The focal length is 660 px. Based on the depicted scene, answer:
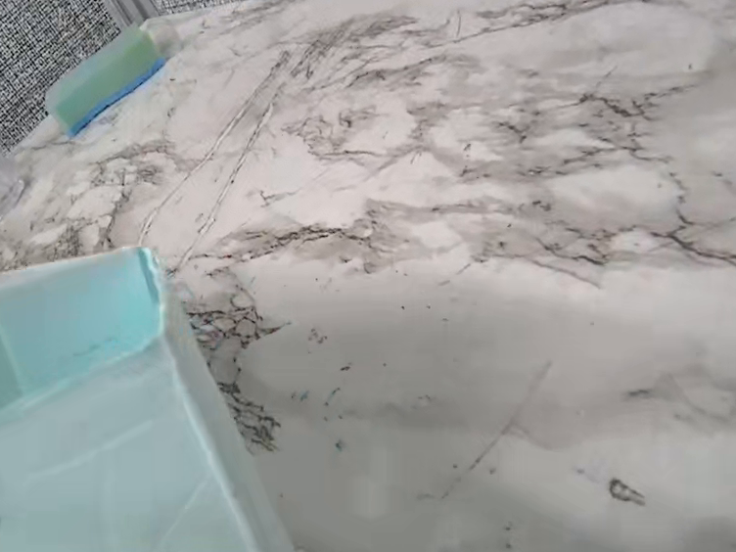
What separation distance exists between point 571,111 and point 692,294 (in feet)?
0.35

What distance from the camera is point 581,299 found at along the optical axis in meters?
0.23

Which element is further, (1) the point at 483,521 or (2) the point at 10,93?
(2) the point at 10,93

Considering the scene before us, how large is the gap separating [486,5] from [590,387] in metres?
0.25

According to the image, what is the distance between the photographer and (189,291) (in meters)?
0.32

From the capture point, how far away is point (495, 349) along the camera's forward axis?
0.742ft

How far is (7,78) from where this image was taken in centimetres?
68.7

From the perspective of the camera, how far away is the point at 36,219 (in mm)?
479

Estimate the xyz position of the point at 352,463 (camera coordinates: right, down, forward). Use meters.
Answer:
(-0.007, 0.058, 0.217)

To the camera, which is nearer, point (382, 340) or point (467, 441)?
point (467, 441)

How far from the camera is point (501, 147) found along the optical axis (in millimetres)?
297

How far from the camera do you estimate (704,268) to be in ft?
0.72

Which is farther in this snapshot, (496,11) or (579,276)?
(496,11)

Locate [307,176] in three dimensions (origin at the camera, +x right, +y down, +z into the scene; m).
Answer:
(-0.035, -0.049, 0.348)

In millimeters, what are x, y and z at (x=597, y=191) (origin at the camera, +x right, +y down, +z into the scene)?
(79, -28, 257)

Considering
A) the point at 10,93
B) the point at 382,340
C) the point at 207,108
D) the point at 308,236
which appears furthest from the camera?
the point at 10,93

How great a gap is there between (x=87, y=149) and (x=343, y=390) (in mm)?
394

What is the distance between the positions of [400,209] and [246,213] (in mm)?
96

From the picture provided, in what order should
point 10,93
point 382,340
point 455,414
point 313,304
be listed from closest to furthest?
point 455,414 < point 382,340 < point 313,304 < point 10,93

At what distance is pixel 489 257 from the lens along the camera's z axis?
0.839ft

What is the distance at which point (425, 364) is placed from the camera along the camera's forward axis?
0.23 m

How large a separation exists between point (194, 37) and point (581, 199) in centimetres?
45.5

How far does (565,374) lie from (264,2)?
0.46 meters
